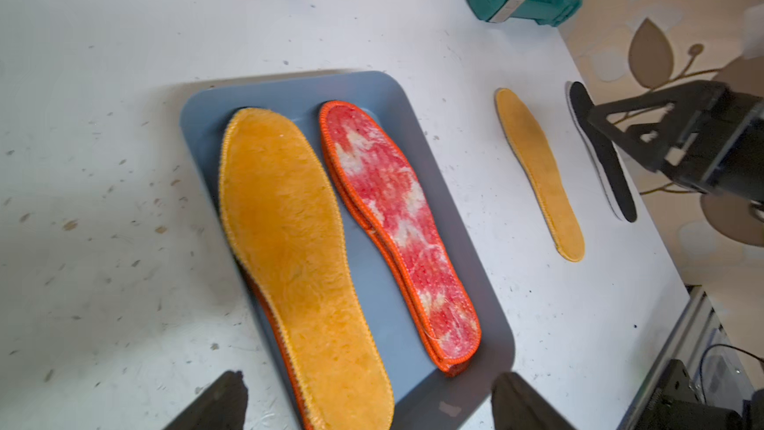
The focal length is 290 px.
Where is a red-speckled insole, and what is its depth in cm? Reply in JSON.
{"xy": [371, 170], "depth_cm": 25.4}
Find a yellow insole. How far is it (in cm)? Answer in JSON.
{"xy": [280, 214], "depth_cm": 20.4}
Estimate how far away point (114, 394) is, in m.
0.165
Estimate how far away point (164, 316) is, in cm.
18.5
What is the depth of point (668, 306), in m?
0.465
